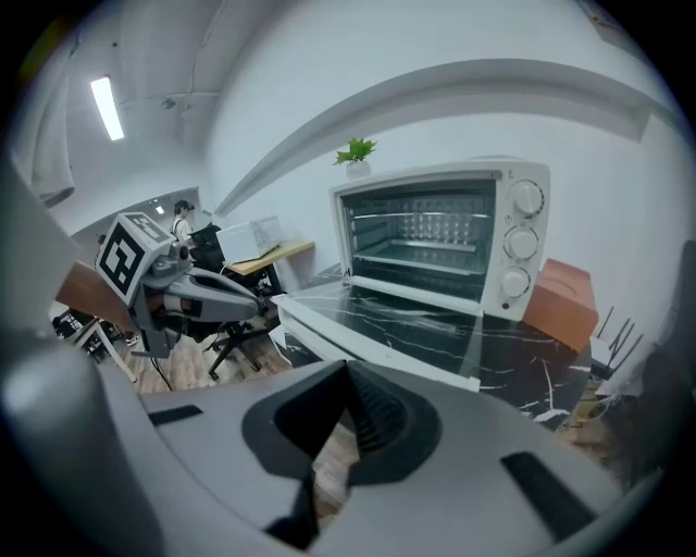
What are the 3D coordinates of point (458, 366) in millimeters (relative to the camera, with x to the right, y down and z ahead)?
(153, 124, 195)

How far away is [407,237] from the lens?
1.769 ft

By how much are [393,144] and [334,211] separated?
61.7cm

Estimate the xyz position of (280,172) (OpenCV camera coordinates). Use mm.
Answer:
(-626, -942, 1225)

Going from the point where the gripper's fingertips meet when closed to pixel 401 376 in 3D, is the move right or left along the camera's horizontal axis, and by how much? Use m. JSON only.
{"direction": "right", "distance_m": 0.035}

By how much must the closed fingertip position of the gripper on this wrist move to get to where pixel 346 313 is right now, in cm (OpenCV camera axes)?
(-0.4, 2.3, 25.0)

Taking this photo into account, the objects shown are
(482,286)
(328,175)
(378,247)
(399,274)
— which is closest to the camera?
(482,286)

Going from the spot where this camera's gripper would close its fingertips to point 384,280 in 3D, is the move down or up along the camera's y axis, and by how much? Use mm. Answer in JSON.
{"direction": "up", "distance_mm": 52}

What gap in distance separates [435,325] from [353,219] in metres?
0.32

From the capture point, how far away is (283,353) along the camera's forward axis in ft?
3.46

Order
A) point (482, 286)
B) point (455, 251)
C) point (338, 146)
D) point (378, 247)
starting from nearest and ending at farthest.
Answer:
point (482, 286) → point (455, 251) → point (378, 247) → point (338, 146)

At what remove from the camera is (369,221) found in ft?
1.51

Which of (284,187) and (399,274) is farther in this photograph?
(284,187)

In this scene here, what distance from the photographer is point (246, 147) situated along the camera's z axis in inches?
45.05

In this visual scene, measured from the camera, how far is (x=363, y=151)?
322 mm

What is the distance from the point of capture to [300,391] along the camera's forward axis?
65 mm

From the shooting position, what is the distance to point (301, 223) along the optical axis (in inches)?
51.47

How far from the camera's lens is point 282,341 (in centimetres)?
96.8

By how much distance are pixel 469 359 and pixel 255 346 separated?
1598 millimetres

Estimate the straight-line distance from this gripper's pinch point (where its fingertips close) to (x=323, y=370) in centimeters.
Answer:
1.8

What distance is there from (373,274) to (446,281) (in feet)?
0.57

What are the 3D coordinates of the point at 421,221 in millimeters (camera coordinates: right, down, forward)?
(226, -188, 490)

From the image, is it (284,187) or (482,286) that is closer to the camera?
(482,286)

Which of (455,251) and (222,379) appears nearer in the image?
(455,251)

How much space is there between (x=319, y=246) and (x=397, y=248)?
89.2cm

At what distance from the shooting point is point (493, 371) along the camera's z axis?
0.17 m

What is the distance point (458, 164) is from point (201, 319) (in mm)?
380
